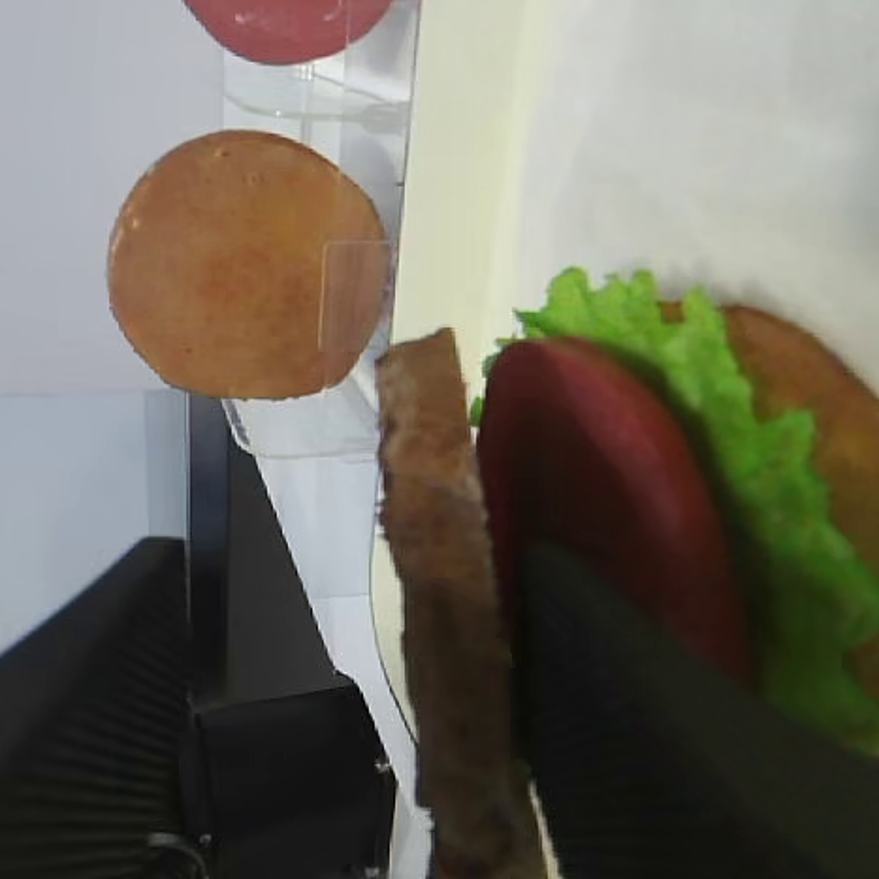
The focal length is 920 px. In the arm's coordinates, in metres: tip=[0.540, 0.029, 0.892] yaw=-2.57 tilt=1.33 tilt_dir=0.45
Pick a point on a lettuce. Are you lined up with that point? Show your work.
Lettuce: pixel (817, 601)
Spot straight below the gripper: (660, 555)
Error right in the picture ≈ 0.021 m
Error up in the picture ≈ 0.002 m
Picture right, in the arm's axes = (cos(yaw), sin(yaw)) = (cos(-2.57), sin(-2.57)) = (-0.841, -0.541)
Picture up, in the arm's axes = (-sin(yaw), cos(yaw)) = (0.541, -0.841)
Move = error right × picture right + error up × picture up = 0.021 × (-0.841, -0.541) + 0.002 × (0.541, -0.841) = (-0.017, -0.013) m
New position = tip + move = (0.540, 0.029) + (-0.017, -0.013) = (0.523, 0.016) m
Length of the move = √((-0.017)² + (-0.013)²) = 0.021 m
Lined up (within 0.02 m)? 0.021 ≥ 0.02, so no
